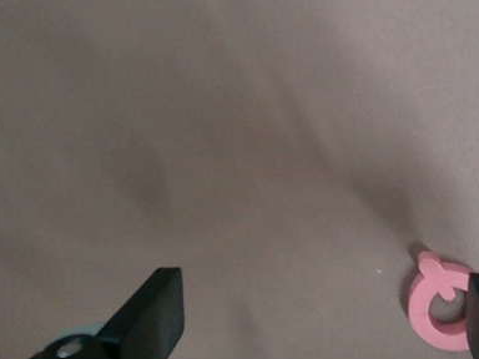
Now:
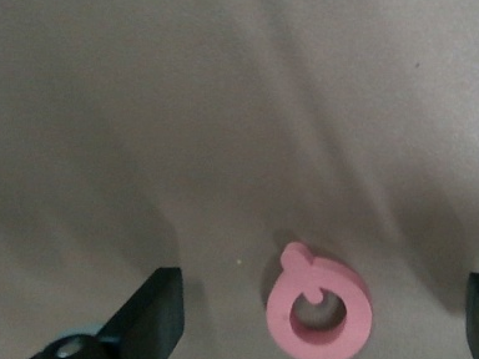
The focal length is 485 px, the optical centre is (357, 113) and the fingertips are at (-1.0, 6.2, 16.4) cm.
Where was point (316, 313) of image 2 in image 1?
[447, 309]
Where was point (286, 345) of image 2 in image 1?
[426, 337]
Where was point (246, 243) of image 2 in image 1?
[383, 256]
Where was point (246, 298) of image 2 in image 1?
[386, 300]
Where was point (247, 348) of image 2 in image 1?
[389, 342]
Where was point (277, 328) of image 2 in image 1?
[418, 323]
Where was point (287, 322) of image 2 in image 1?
[426, 317]
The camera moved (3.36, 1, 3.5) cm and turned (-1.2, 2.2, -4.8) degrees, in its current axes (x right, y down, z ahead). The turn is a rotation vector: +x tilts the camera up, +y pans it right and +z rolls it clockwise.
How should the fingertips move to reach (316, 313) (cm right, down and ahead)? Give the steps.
Same point in image 1: (447, 309)
Lens distortion: small
Without the rotation = (447, 309) rotated by (1.2, -2.2, 4.8) degrees = (411, 302)
Parallax in x = 411 − 316 = 95 px
Pixels from centre = 411 − 357 = 54 px
Depth = (focal length × move right − pixels from centre × move ahead) / parallax = (485 × 3.36 − 54 × 3.5) / 95 = (1629.6 − 189) / 95 = 1440.6 / 95 = 15.2 cm
Right of the camera = (x − centre x) × depth / focal length = (316 − 357) × 15.2 / 485 = -1.3 cm
Down from the camera = (y − centre y) × depth / focal length = (313 − 113) × 15.2 / 485 = 6.3 cm
From the fingertips = (right, down, depth) − fingertips = (-1.3, 6.3, 15.2) − (-1.0, 6.2, 16.4) = (-0.3, 0.1, -1.2) cm
Would the fingertips close on that exact spot? yes
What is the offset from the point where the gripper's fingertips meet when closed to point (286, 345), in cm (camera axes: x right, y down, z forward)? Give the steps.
Same point in image 1: (426, 337)
Lens distortion: small
Without the rotation = (426, 337) rotated by (1.2, -2.2, 4.8) degrees = (388, 328)
Parallax in x = 388 − 286 = 102 px
Pixels from centre = 388 − 357 = 31 px
Depth = (focal length × move right − pixels from centre × move ahead) / parallax = (485 × 3.36 − 31 × 3.5) / 102 = (1629.6 − 108.5) / 102 = 1521.1 / 102 = 14.9 cm
Right of the camera = (x − centre x) × depth / focal length = (286 − 357) × 14.9 / 485 = -2.2 cm
Down from the camera = (y − centre y) × depth / focal length = (345 − 113) × 14.9 / 485 = 7.1 cm
From the fingertips = (right, down, depth) − fingertips = (-2.2, 7.1, 14.9) − (-1.0, 6.2, 16.4) = (-1.2, 0.9, -1.5) cm
Would the fingertips close on that exact spot? yes
